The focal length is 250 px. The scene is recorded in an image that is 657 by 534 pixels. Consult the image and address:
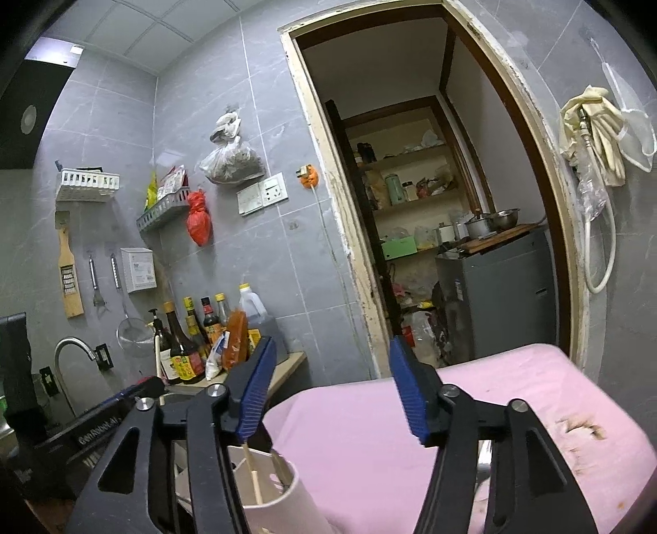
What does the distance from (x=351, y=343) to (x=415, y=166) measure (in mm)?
1713

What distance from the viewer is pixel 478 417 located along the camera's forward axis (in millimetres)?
64

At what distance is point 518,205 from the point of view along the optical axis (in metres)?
1.074

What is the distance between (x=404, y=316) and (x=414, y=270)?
0.433m

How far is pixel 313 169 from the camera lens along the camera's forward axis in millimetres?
680

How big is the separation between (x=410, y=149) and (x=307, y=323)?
168.8 centimetres

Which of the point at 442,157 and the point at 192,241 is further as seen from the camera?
the point at 442,157

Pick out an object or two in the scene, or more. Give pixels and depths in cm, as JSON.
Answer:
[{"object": "pink table cloth", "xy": [363, 445], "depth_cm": 29.0}, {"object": "chopstick", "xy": [252, 472], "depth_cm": 16.0}]

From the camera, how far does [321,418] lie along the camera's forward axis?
0.353 m

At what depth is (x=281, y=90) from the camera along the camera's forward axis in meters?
0.680

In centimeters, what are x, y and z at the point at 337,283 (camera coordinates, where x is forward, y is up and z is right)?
(71.8, -1.6, 2.0)

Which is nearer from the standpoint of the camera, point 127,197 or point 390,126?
point 127,197

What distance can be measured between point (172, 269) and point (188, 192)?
0.323 m

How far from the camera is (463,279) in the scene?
0.963 m

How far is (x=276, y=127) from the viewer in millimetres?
701

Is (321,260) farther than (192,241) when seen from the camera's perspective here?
No

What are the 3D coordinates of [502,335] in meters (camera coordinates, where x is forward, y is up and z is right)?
(0.925, -0.263, 0.777)

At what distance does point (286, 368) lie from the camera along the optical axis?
2.177 ft
